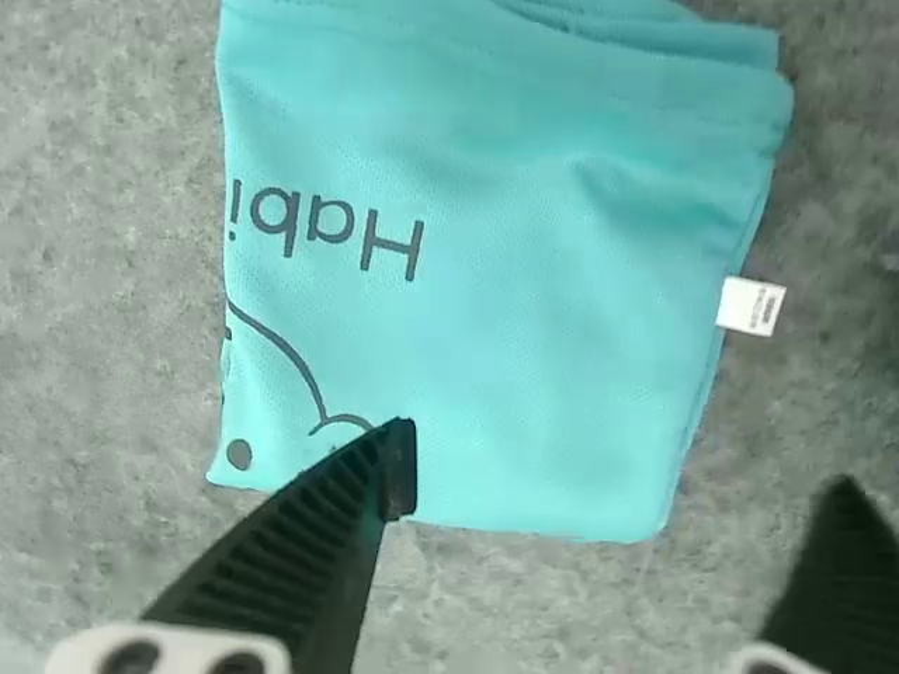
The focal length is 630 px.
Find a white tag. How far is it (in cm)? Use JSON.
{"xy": [749, 305], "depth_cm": 19.5}
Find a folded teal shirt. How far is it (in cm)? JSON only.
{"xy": [519, 268], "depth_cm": 20.0}
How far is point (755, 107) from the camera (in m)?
0.18
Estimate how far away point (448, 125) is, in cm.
18.9
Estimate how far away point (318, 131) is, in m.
0.19
